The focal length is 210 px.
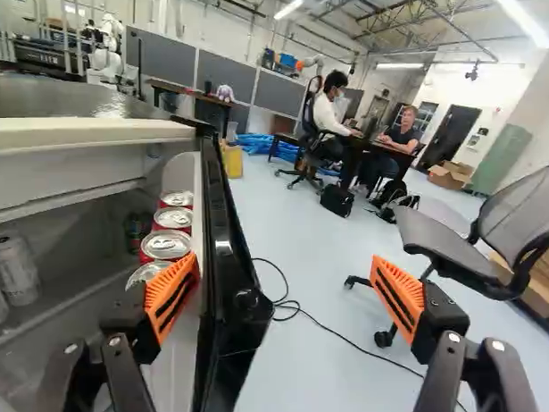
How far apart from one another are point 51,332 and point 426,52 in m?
8.72

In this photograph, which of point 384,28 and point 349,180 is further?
point 384,28

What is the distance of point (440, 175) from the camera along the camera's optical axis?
5.38 metres

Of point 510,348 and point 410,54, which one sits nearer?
point 510,348

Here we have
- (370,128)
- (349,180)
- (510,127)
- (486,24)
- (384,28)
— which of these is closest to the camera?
(370,128)

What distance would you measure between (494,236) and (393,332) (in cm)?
69.1

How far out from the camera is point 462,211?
386.8cm

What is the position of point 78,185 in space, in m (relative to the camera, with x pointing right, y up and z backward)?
(-0.350, 0.036, -0.397)

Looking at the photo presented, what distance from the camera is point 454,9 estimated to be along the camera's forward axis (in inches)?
163.16

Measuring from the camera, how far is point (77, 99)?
0.41 meters

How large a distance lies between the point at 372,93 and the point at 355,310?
26.468 ft

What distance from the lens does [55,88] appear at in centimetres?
44.6

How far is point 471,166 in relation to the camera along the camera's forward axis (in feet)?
17.97

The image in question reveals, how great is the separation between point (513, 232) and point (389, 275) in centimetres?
126.0

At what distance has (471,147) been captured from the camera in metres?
5.50

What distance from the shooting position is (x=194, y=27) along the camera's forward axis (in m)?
6.17

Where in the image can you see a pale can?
(16, 270)

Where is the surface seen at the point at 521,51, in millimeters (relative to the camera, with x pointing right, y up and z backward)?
(5810, 3652, -4493)
